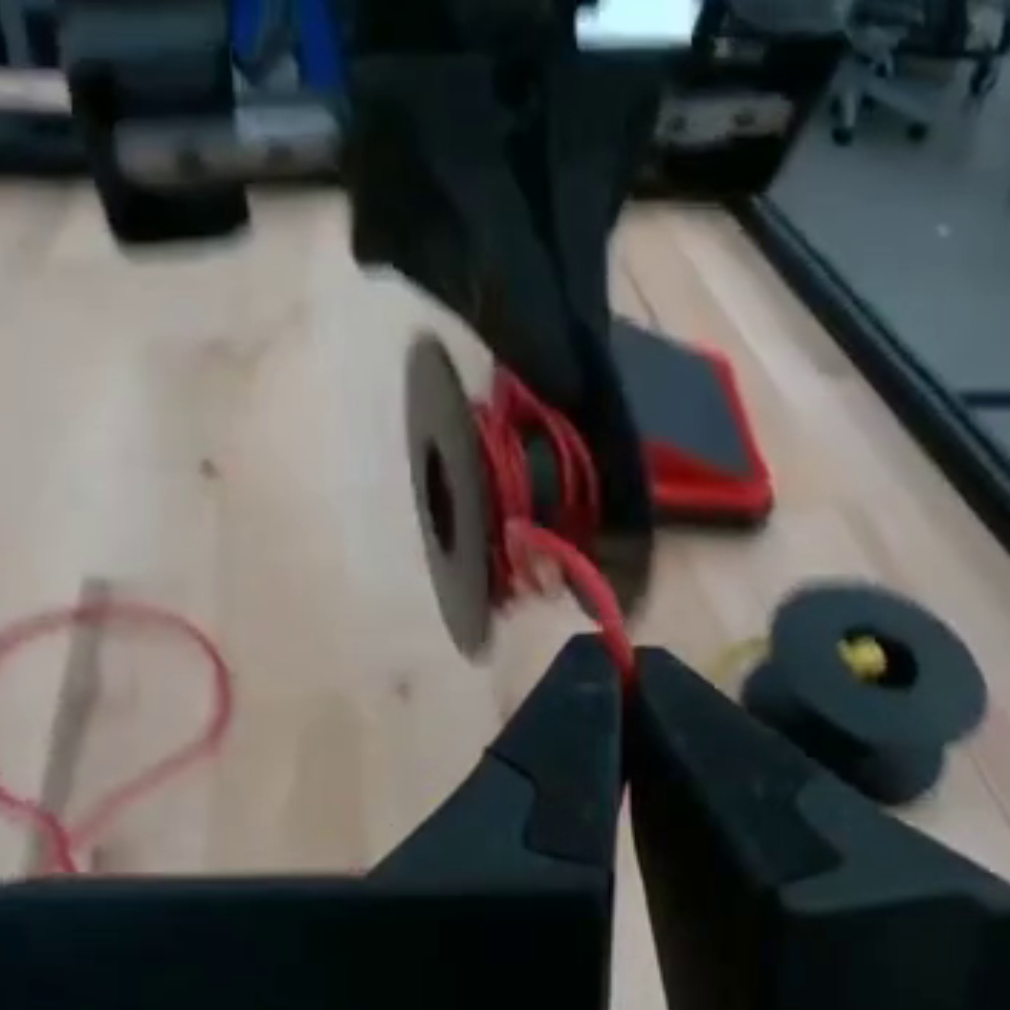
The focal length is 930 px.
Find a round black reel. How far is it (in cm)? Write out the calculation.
Position in the image: (865, 684)
Edge pixels: (773, 621), (950, 738)
Apparent size = √((950 − 773)² + (738 − 621)²) = 212 px
Real size ≈ 6.0 cm
Distance = focal length × real size / apparent size = 930 × 6.0 / 212 = 26.3 cm
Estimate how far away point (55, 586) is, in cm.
31.1
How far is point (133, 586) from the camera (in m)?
0.32
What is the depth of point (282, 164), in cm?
21.5
